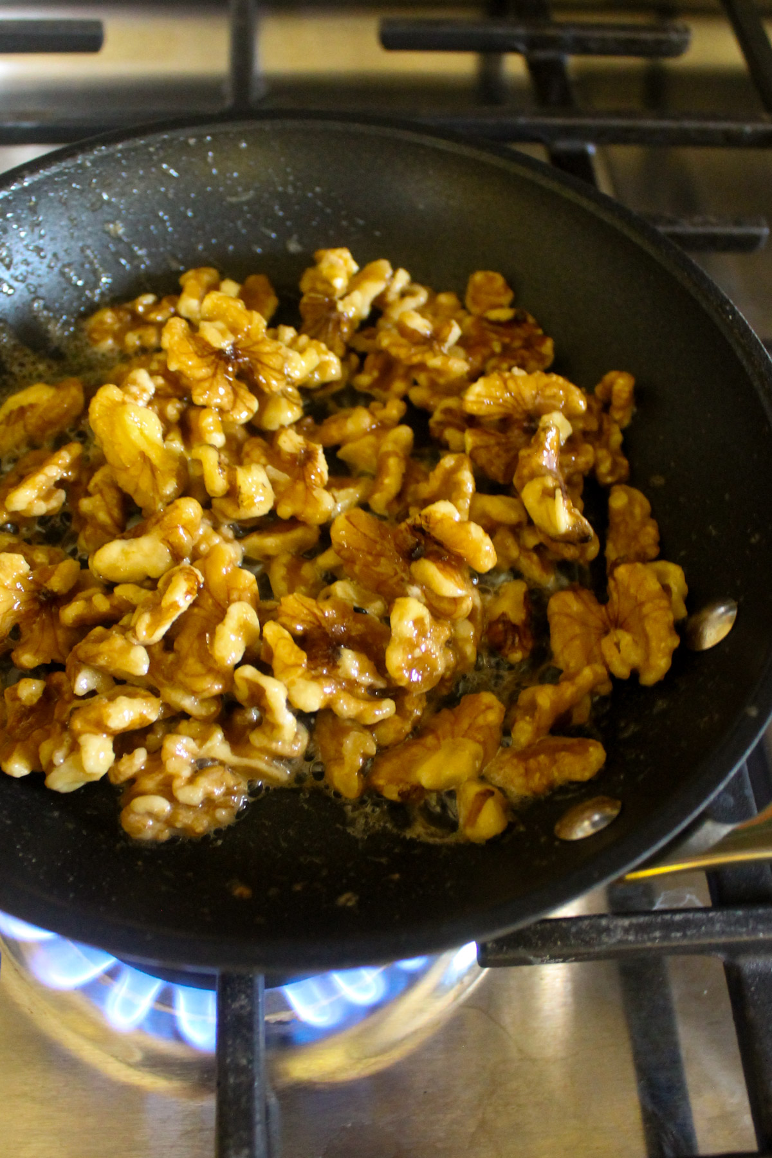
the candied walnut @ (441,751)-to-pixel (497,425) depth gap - 1.7 inches
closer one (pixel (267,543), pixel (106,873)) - pixel (106,873)
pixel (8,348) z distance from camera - 13.1 inches
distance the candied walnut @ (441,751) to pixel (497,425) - 3.3 inches
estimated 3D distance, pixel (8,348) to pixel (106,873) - 5.4 inches
